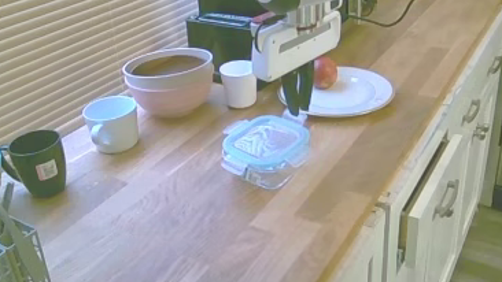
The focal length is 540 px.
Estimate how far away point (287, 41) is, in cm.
84.8
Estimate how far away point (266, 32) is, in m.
0.822
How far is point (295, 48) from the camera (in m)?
0.865
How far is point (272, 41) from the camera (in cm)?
81.7
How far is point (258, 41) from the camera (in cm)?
81.5
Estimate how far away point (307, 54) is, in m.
0.894
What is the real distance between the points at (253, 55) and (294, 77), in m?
0.097
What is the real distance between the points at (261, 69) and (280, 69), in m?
0.035
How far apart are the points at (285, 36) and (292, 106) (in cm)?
15.4
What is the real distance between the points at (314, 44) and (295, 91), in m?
0.085
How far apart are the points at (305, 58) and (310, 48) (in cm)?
1.9
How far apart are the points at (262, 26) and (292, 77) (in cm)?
12.5
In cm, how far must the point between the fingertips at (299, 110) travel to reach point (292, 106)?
1.8
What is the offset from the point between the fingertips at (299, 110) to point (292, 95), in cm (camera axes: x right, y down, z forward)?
-1.3, -2.6, -2.7
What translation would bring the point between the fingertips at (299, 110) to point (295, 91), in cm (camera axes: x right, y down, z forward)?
-0.9, -3.3, -3.8
